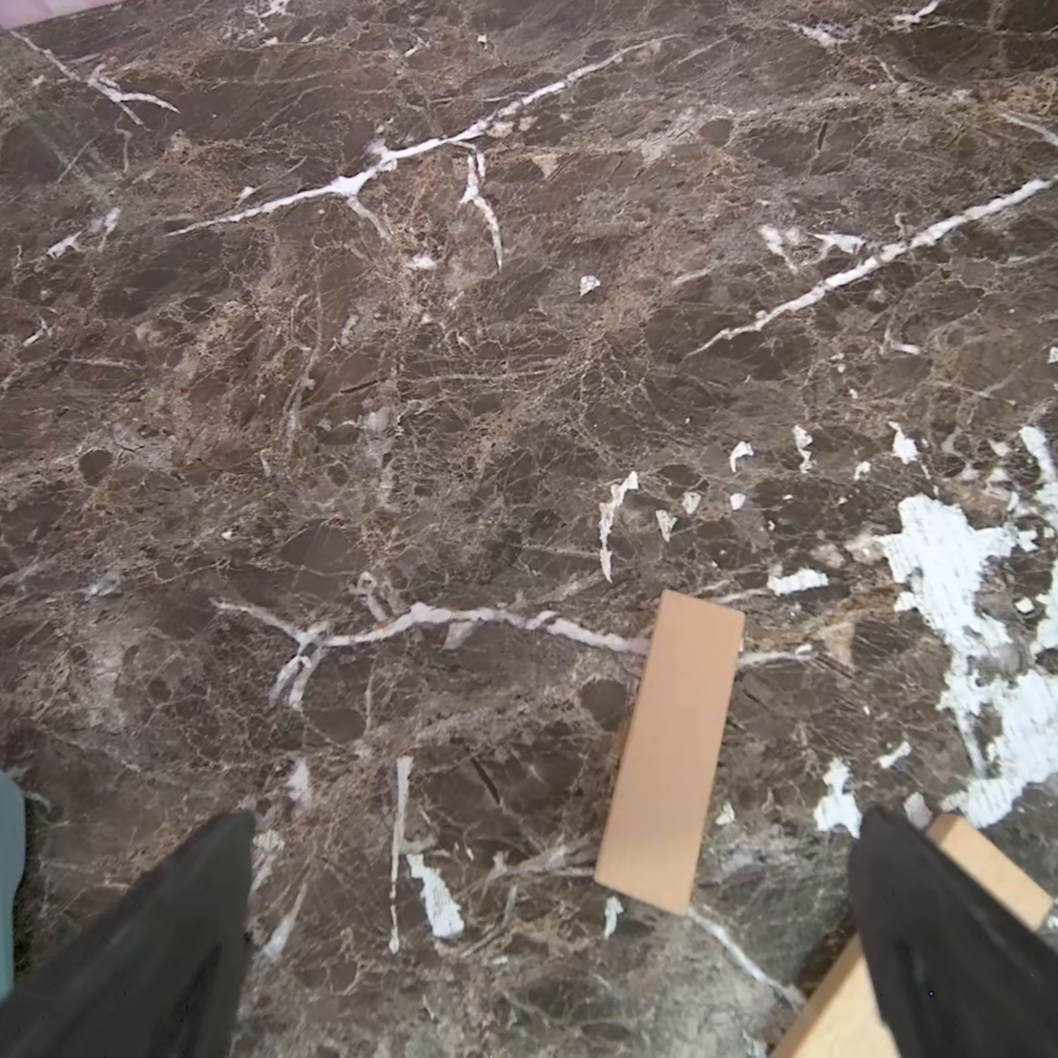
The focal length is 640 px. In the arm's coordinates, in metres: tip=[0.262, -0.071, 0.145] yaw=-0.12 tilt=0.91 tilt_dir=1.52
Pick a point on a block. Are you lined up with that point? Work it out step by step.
Block: at (657, 801)
Spot straight below the gripper: (584, 823)
Gap right in the picture ≈ 0.024 m
Gap up in the picture ≈ 0.006 m
Picture right, in the arm's axes = (cos(yaw), sin(yaw)) = (cos(-0.12), sin(-0.12)) = (0.993, -0.120)
Picture up, in the arm's axes = (-sin(yaw), cos(yaw)) = (0.120, 0.993)
Move = gap right × picture right + gap up × picture up = 0.024 × (0.993, -0.120) + 0.006 × (0.120, 0.993) = (0.025, 0.003) m
Target = tip + move = (0.262, -0.071) + (0.025, 0.003) = (0.287, -0.068) m
Distance to move = √(0.025² + 0.003²) = 0.025 m
Lined up (within 0.02 m)? 0.025 ≥ 0.02, so no
